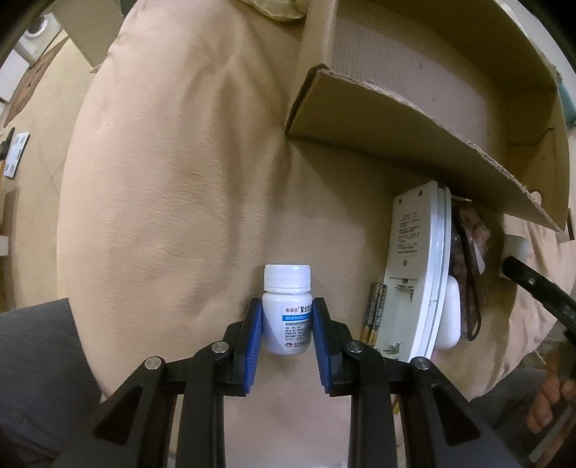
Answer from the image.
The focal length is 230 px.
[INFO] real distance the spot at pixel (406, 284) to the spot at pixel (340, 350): 71 mm
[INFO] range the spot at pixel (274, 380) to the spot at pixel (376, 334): 74 mm
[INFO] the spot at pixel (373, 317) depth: 134 mm
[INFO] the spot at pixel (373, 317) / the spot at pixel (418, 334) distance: 36 mm
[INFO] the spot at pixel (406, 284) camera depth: 121 mm
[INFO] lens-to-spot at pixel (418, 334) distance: 104 mm
